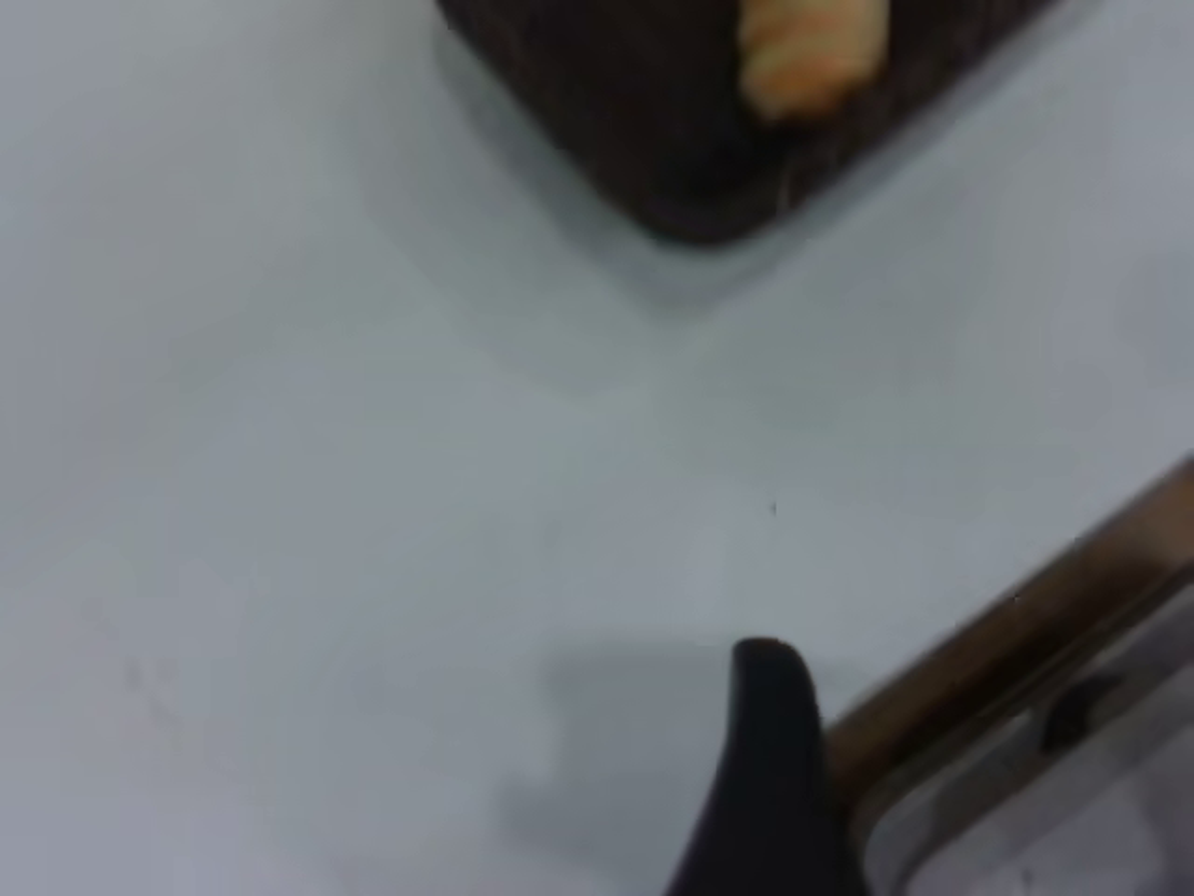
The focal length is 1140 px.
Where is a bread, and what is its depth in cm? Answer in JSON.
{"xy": [810, 51], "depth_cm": 47.6}
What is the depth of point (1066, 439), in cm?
51.3
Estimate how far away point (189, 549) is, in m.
0.523
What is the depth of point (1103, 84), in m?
0.534
